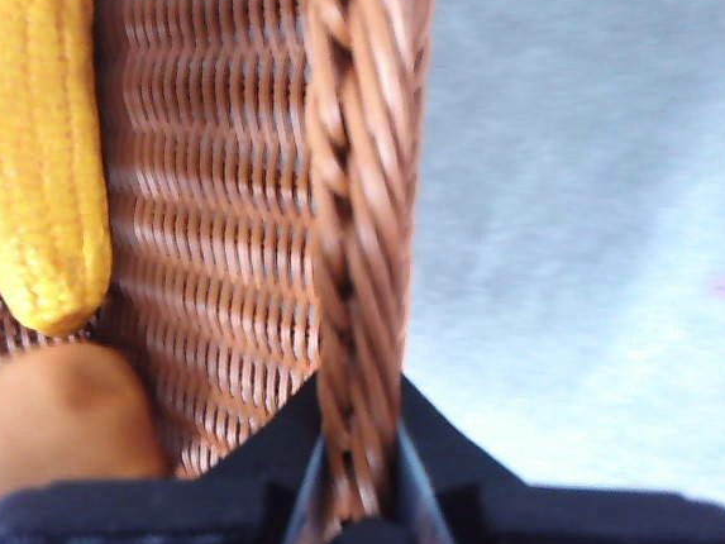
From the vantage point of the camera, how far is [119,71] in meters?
0.197

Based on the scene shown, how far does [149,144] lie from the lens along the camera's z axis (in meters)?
0.194

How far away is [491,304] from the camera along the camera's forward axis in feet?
0.888

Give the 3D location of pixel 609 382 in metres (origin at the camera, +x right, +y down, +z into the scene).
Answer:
(0.116, 0.052, 0.269)

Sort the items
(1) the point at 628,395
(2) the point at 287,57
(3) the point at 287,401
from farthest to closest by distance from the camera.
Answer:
(1) the point at 628,395 > (2) the point at 287,57 > (3) the point at 287,401

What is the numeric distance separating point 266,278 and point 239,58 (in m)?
0.066

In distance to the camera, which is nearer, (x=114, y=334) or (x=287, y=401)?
(x=287, y=401)

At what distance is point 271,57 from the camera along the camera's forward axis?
163 mm

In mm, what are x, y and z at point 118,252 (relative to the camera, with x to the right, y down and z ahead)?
(-90, -7, 212)

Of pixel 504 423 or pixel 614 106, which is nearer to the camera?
pixel 614 106

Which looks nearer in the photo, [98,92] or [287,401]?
[287,401]

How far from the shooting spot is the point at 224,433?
0.193 m

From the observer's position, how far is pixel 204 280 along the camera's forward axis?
0.622 feet

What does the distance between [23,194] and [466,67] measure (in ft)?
0.577

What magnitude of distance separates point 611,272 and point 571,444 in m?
0.089

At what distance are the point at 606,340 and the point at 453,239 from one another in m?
0.084

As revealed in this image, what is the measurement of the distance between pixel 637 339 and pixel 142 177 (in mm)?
220

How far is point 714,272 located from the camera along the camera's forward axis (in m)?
0.245

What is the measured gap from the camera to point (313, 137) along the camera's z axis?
89 mm

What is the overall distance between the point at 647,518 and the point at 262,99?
5.72 inches

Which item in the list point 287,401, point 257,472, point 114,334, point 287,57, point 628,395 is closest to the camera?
point 257,472

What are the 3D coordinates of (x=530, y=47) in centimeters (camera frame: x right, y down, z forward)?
(6.9, -9.2, 23.3)

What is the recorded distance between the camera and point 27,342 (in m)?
0.228
